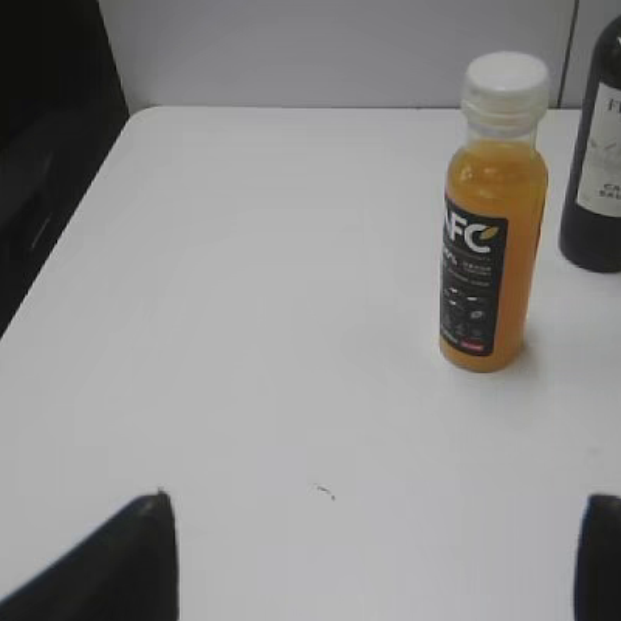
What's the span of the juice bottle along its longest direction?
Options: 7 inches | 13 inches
7 inches

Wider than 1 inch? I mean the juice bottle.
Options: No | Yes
Yes

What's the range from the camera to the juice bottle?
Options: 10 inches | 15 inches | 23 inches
15 inches

